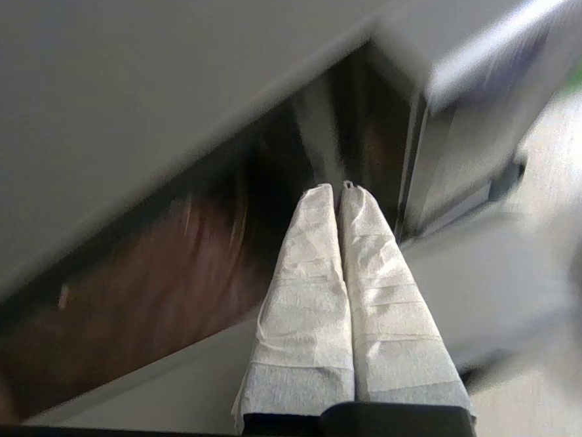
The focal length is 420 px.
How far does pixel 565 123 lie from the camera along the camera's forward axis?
39.6 centimetres

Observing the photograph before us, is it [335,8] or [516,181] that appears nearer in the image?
[335,8]

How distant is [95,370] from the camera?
0.36 metres

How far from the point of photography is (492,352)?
0.36 m

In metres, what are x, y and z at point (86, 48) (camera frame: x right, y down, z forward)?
(-0.071, -0.059, 0.147)

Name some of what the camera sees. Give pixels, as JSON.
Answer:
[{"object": "door", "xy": [461, 110]}]

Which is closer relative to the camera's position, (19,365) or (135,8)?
(135,8)

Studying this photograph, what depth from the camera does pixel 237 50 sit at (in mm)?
134

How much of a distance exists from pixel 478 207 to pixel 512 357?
0.13 metres

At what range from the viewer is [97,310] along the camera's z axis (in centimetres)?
37.3

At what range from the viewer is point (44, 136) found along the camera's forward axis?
141 millimetres

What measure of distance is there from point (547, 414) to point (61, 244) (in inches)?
14.89

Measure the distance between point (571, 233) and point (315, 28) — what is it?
0.35 m

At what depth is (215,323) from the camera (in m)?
0.36

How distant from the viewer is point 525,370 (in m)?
0.35

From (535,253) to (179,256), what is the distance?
0.32m

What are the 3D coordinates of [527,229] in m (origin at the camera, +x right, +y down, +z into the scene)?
(0.213, 0.010, 0.377)
